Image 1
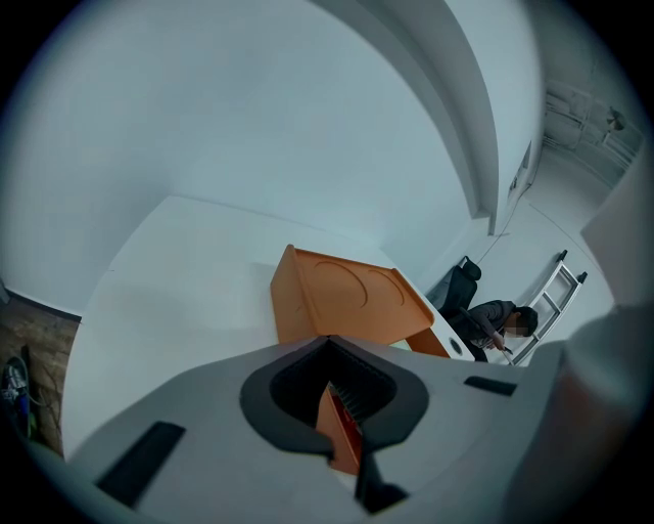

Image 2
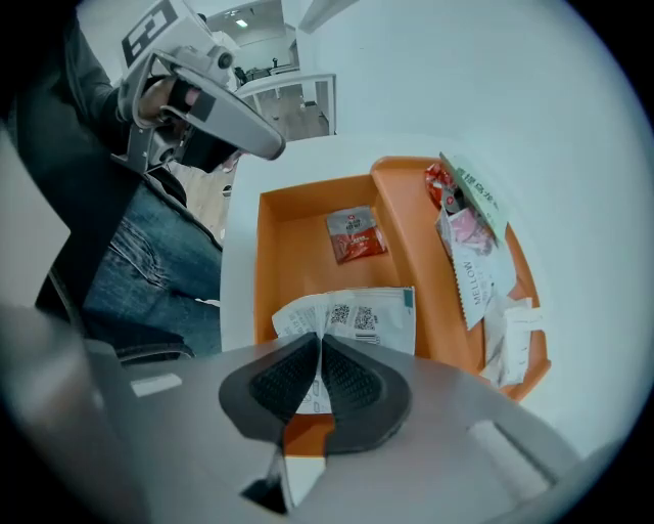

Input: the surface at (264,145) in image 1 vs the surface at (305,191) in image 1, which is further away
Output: The surface at (305,191) in image 1.
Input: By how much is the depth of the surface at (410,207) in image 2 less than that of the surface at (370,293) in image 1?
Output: 9.4 cm.
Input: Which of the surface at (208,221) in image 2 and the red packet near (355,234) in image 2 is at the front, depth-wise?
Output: The red packet near (355,234) in image 2.
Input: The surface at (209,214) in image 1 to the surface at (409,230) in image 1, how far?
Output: Around 84.2 cm.
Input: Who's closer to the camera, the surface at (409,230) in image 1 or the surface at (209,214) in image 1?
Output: The surface at (209,214) in image 1.
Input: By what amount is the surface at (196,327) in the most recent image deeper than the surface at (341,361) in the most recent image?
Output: Around 19.6 cm.
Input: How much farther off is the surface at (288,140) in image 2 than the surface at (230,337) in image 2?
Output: Around 149.3 cm.
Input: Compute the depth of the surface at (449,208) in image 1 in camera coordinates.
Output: Around 79.5 cm.
